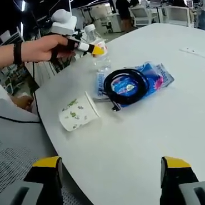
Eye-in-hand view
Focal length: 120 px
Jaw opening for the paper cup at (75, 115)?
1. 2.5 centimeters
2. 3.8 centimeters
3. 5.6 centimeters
3.

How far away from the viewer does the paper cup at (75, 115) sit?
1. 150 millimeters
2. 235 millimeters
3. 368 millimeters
2.

